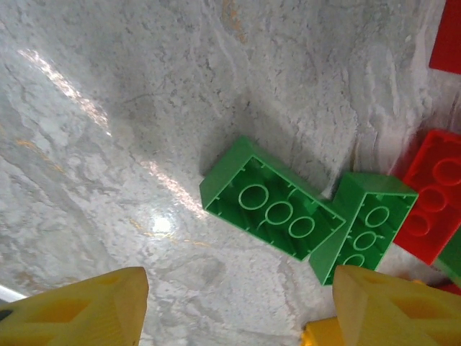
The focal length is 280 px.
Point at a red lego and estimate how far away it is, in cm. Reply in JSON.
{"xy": [432, 194], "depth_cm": 14.3}
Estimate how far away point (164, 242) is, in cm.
15.0
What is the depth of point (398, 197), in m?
0.14
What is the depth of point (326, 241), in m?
0.16
